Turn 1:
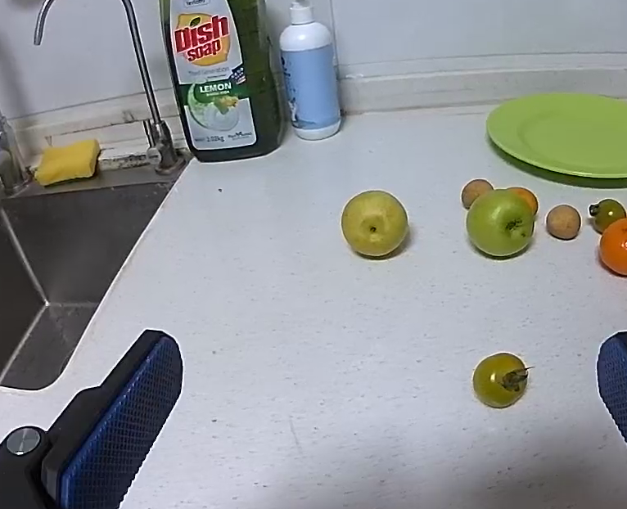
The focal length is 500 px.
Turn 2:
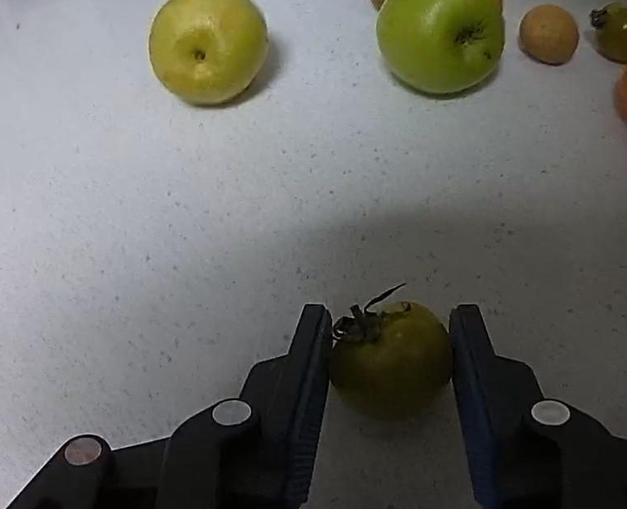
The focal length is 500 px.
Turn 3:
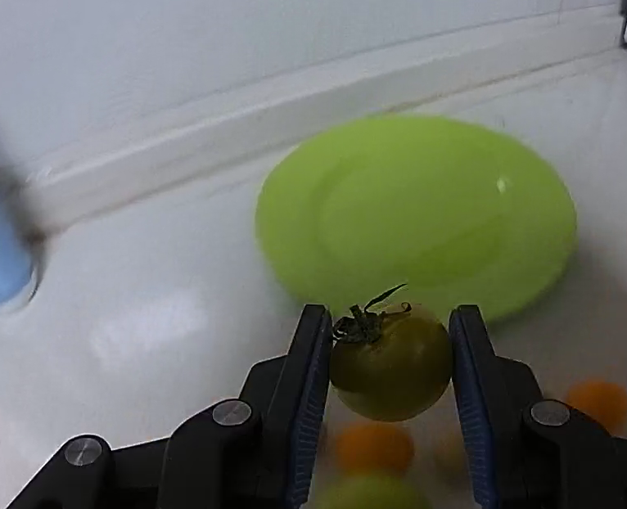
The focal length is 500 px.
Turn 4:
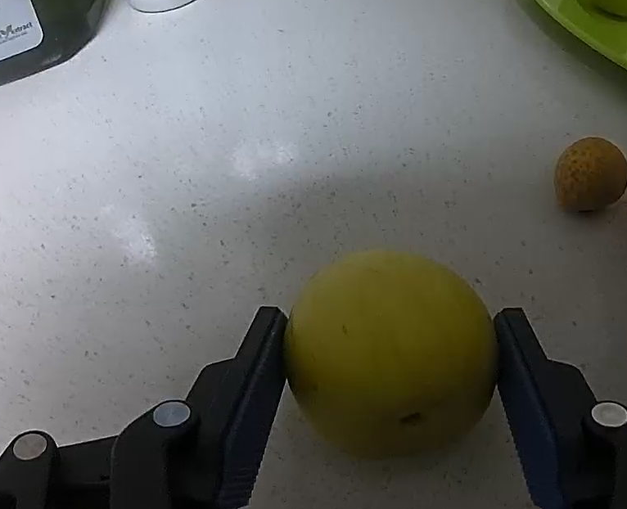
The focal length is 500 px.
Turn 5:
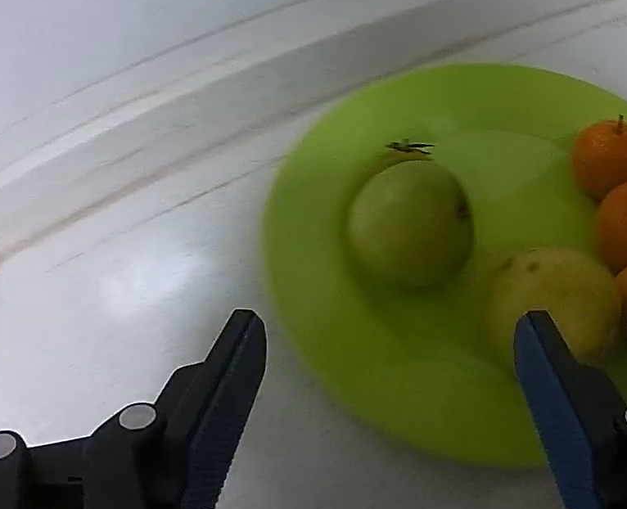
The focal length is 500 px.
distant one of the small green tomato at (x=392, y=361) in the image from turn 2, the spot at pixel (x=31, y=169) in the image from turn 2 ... spot at pixel (x=31, y=169) in the image from turn 2
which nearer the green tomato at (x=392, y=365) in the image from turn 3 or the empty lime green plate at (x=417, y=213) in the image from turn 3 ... green tomato
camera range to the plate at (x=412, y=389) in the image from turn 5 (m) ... 0.175
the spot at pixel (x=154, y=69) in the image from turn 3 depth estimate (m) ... 0.360
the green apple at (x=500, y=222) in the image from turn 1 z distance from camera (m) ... 0.338
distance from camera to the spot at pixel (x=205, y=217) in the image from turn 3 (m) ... 0.385
